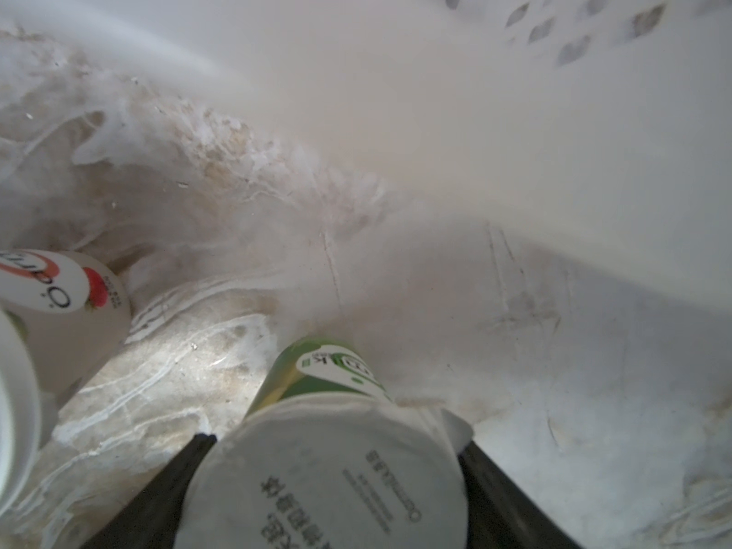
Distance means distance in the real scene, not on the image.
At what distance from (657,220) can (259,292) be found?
0.603 feet

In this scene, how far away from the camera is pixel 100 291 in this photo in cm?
10.2

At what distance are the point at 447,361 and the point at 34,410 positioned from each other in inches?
5.60

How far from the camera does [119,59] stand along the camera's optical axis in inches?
4.11

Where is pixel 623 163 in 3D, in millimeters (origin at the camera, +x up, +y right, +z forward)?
(46, 112, 149)

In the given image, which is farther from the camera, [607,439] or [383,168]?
[607,439]

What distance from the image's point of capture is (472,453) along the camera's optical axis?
8.6cm

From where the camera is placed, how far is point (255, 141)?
0.388ft

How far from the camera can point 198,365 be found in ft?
0.420

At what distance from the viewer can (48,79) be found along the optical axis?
0.101 m

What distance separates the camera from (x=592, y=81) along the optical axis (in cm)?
14.0

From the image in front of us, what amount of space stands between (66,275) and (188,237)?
0.041 metres

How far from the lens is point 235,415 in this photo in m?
0.135

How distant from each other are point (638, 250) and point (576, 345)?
4.9 centimetres

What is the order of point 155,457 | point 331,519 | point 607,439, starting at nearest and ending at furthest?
point 331,519 → point 155,457 → point 607,439

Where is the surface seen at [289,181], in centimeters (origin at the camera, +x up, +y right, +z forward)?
(3.6, -3.2, 12.3)

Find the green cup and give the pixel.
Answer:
[327,480]

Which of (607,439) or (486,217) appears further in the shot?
(607,439)
